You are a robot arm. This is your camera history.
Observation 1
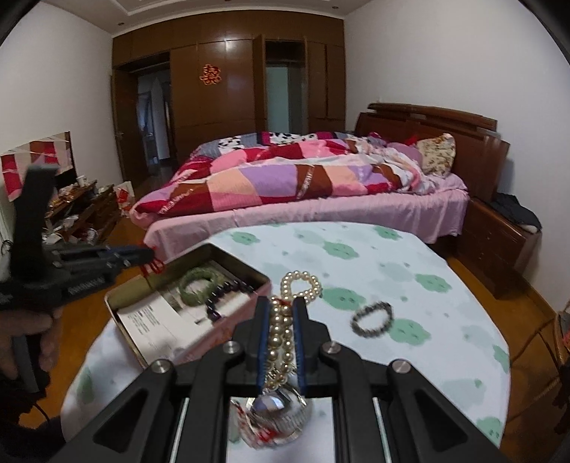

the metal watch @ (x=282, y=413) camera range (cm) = 16.1
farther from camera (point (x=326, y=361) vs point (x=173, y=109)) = point (x=173, y=109)
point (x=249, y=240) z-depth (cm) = 45.4
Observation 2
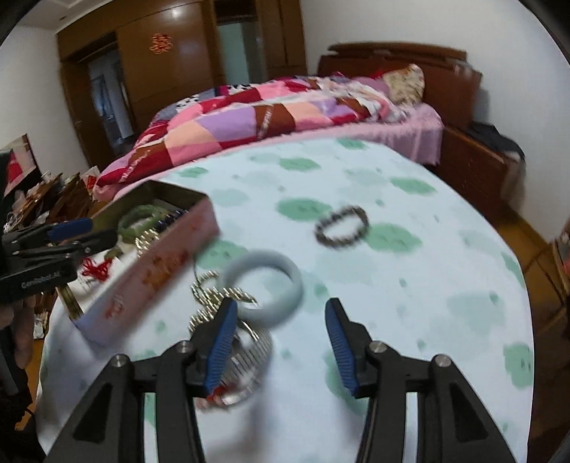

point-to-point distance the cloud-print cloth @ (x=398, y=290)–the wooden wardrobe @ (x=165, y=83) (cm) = 343.1
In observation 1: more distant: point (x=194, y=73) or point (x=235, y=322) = point (x=194, y=73)
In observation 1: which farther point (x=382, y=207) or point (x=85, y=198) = point (x=85, y=198)
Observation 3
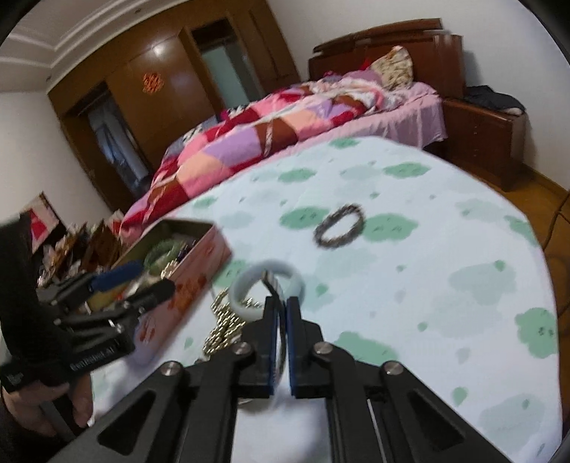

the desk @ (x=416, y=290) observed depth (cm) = 16.4
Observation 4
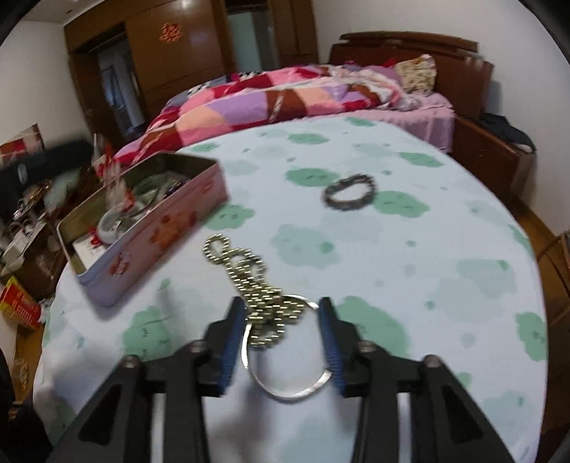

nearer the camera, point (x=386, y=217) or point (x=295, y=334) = point (x=295, y=334)
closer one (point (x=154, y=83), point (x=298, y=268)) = point (x=298, y=268)
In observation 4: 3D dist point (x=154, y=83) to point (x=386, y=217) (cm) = 345.2
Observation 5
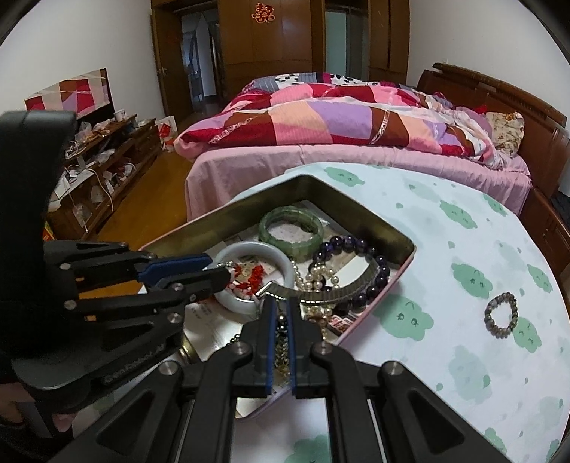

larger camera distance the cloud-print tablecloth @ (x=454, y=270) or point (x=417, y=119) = point (x=417, y=119)
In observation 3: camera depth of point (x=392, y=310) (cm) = 16.1
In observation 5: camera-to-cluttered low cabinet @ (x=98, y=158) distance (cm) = 114.7
